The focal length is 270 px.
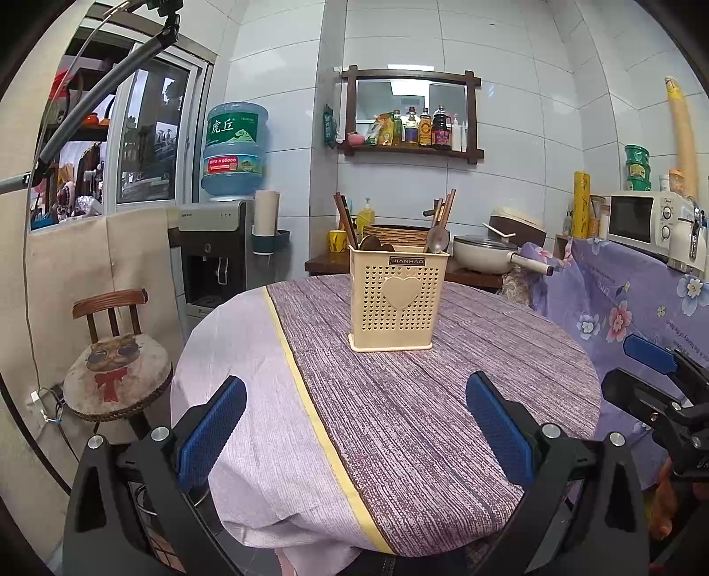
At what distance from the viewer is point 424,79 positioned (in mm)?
1092

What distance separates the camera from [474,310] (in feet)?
1.966

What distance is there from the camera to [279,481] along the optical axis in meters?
0.182

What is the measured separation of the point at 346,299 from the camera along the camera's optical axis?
0.634 metres

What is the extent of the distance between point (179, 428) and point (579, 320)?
4.201 feet

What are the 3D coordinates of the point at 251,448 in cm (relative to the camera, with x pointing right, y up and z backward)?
(-9.8, -14.1, -21.3)

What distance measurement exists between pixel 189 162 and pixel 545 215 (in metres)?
1.821

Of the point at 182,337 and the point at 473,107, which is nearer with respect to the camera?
the point at 182,337

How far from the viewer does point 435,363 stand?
37.7 centimetres

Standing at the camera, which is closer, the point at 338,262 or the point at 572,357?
the point at 572,357

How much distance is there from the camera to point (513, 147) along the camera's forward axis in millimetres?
1135

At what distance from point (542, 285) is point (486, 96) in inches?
43.26

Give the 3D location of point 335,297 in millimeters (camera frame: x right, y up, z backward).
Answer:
(-47, 1, -647)

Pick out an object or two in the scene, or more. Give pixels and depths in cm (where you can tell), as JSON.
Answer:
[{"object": "water dispenser", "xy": [213, 257]}, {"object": "round table", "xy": [399, 421], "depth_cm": 26.5}, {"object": "cream perforated utensil holder", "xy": [395, 301], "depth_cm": 38.7}, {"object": "wooden spoon", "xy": [370, 243], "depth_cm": 40.3}, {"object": "microwave", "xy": [643, 219]}, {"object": "cushioned wooden chair", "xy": [118, 368]}]

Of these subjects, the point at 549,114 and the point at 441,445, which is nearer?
the point at 441,445

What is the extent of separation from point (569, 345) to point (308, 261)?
947 millimetres

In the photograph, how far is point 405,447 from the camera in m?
0.228

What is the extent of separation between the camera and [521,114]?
1052 mm
